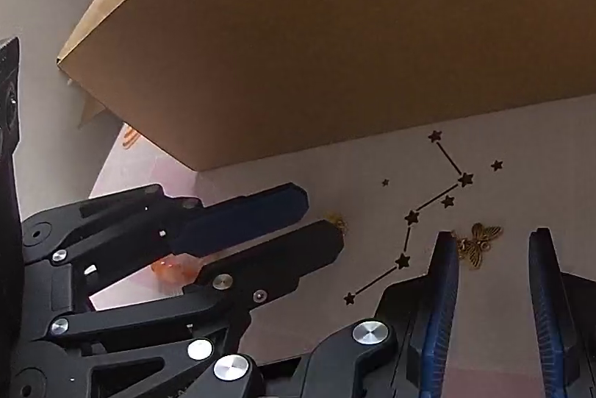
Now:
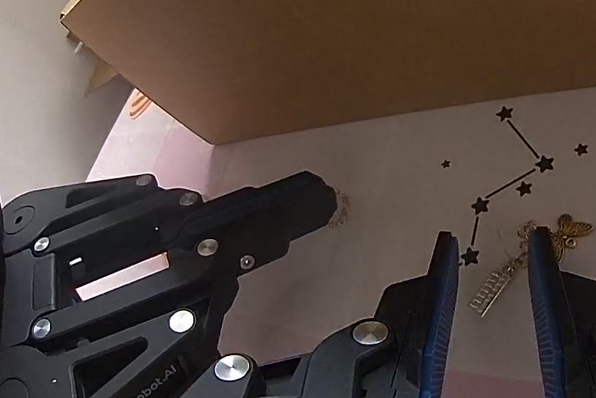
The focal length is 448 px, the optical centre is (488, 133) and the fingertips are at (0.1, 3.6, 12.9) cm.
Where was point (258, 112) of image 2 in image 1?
[235, 141]
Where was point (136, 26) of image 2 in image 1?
[125, 68]
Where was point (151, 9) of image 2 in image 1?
[139, 53]
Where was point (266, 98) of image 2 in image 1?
[242, 128]
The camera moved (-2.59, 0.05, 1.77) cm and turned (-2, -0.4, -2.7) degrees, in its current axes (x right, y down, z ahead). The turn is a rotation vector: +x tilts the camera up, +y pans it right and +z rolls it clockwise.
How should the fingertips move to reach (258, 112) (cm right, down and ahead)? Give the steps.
Same point in image 1: (235, 141)
Lens distortion: too large to triangulate
Depth by eye: about 19.4 cm
Right of the camera: about -11.0 cm
Down from the camera: about -1.0 cm
Offset = (right, down, depth) - fingertips = (-11.0, -1.0, 19.4) - (0.1, 3.6, 12.9) = (-11.1, -4.6, 6.5) cm
Would closing now pinch that exact spot? no
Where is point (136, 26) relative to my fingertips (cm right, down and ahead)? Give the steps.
Same point in image 1: (125, 68)
Lens distortion: too large to triangulate
Depth by eye: about 14.0 cm
Right of the camera: about -14.7 cm
Down from the camera: about -4.5 cm
Offset = (right, down, depth) - fingertips = (-14.7, -4.5, 14.0) - (0.1, 3.6, 12.9) = (-14.8, -8.1, 1.1) cm
Would closing now pinch that exact spot? no
